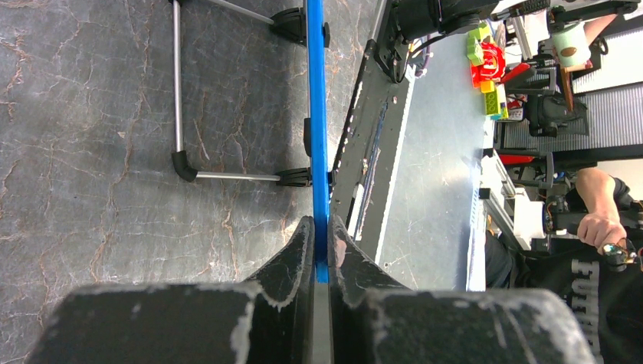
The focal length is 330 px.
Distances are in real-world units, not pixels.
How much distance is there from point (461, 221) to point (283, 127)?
51.8cm

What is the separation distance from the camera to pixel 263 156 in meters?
0.319

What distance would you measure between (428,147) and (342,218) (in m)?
0.277

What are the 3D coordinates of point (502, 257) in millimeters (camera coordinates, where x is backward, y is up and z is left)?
(-1004, -233, -556)

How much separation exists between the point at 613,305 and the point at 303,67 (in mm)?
974

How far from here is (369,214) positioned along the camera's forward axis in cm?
44.7

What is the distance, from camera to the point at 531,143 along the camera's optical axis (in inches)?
137.33

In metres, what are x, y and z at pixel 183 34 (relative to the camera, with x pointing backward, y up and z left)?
(-0.265, 0.118, 0.111)

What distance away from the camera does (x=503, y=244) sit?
102.0cm

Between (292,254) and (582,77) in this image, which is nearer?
(292,254)

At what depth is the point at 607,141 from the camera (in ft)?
10.085

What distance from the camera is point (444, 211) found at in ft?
2.104

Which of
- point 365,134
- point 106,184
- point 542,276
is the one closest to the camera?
point 106,184

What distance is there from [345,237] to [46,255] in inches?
7.52

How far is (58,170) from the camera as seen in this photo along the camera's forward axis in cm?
20.2

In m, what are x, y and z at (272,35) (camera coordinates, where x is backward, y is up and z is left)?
(-0.334, 0.148, 0.050)

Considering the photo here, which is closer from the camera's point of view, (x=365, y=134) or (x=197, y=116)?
(x=197, y=116)

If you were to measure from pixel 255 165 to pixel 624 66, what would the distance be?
3.871m

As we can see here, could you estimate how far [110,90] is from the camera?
8.86 inches

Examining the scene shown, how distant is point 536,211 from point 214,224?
1014 millimetres

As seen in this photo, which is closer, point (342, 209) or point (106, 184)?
point (106, 184)

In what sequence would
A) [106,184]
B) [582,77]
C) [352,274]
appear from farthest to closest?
1. [582,77]
2. [106,184]
3. [352,274]

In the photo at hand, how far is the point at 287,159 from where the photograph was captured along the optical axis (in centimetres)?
34.2
